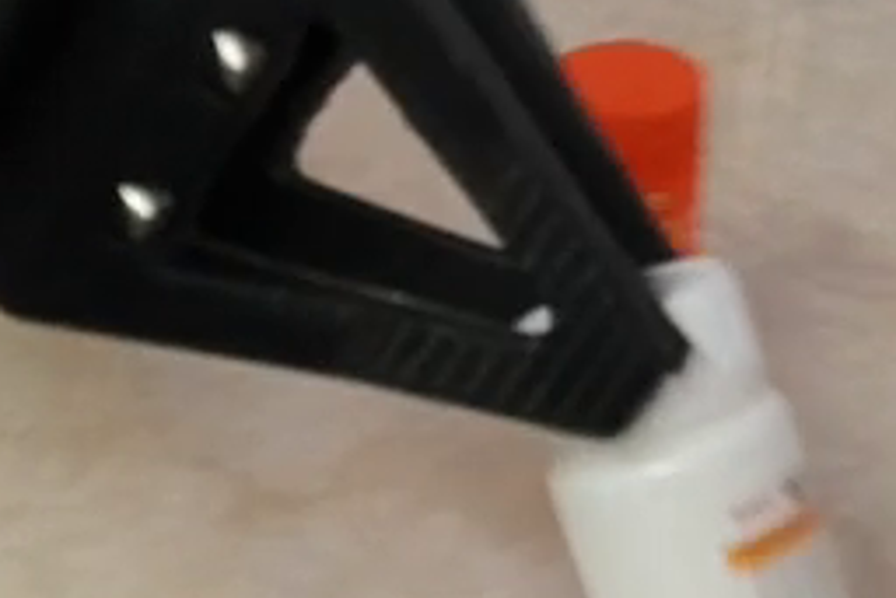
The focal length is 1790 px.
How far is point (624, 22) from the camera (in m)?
0.845
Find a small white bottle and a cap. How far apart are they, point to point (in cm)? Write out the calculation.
Small white bottle: pixel (701, 543), depth: about 21.0 cm
Cap: pixel (638, 89), depth: about 56.7 cm
Difference in the image plane: about 7.9 cm
Depth difference = 56.7 - 21.0 = 35.7 cm
Total distance = sqrt(difference in the image plane^2 + depth difference^2) = sqrt(7.9^2 + 35.7^2) = 36.6 cm
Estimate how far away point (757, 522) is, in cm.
21.1
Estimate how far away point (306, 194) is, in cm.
24.2
